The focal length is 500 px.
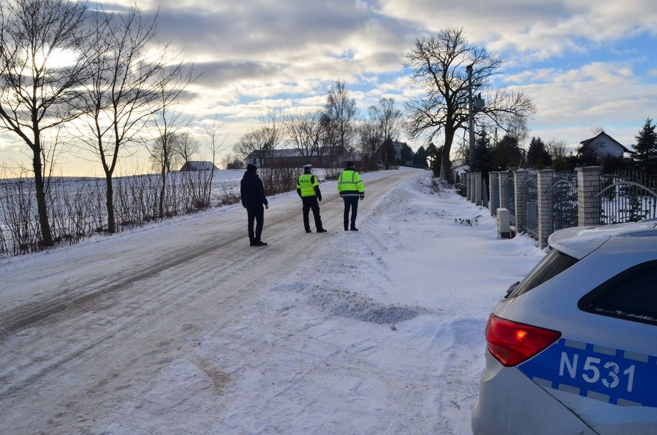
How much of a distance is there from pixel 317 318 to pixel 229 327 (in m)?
1.03

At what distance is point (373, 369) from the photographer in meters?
4.53

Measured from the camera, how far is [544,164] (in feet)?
144

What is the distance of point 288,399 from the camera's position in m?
3.96

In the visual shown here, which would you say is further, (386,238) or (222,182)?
(222,182)

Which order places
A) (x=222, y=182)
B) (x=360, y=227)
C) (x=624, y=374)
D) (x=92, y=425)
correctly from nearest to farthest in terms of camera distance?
(x=624, y=374) → (x=92, y=425) → (x=360, y=227) → (x=222, y=182)

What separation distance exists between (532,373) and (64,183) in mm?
14686

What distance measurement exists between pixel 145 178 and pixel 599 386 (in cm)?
1759

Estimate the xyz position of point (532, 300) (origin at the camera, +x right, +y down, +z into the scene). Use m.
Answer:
(1.03, 0.42, 2.48)

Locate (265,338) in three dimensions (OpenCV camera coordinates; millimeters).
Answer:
(-662, 1277, 5275)

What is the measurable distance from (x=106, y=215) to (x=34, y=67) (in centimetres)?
668

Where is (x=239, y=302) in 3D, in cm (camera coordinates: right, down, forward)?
(-117, 112, 656)

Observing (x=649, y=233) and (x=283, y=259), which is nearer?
(x=649, y=233)

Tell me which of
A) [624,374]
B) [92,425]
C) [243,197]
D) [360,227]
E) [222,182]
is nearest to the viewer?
[624,374]

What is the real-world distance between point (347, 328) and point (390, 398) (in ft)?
5.59

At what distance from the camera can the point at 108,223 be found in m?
14.7

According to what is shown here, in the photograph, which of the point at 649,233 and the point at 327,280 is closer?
the point at 649,233

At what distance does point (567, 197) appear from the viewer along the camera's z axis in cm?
977

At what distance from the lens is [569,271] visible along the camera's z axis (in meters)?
2.42

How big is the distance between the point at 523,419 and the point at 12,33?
12.8 metres

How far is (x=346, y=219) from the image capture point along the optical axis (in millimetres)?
13189

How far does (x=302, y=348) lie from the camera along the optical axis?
5005mm

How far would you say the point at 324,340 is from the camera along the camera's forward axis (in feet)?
17.2
